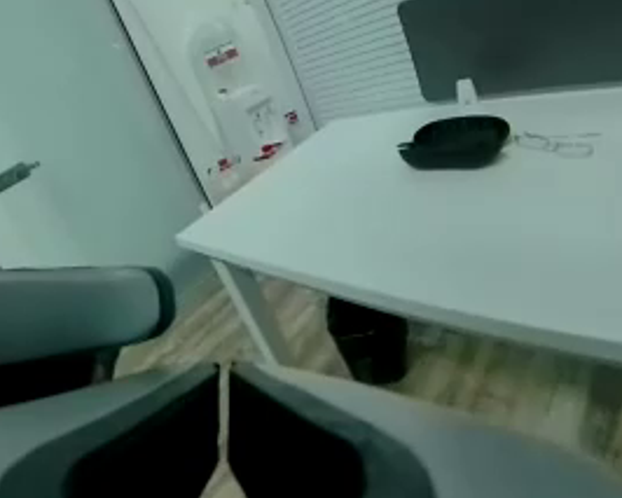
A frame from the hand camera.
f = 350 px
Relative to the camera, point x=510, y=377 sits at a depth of 0.96 metres.
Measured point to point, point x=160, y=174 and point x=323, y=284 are 1.31 metres apart.
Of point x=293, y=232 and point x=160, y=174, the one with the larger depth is point x=160, y=174.
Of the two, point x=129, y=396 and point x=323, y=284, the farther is point x=323, y=284.
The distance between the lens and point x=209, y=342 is 1.47 metres.
